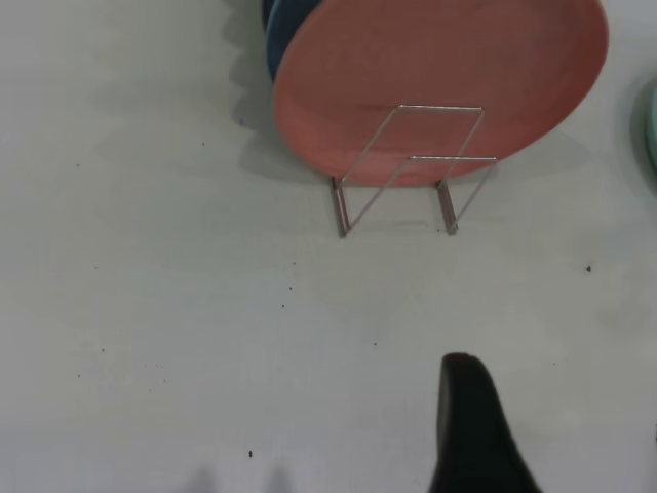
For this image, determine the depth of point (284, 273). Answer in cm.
36.1 cm
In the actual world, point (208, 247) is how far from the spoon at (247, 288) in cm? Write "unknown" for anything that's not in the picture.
unknown
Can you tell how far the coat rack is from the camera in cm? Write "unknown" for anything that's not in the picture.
unknown
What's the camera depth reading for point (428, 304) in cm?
37.1 cm
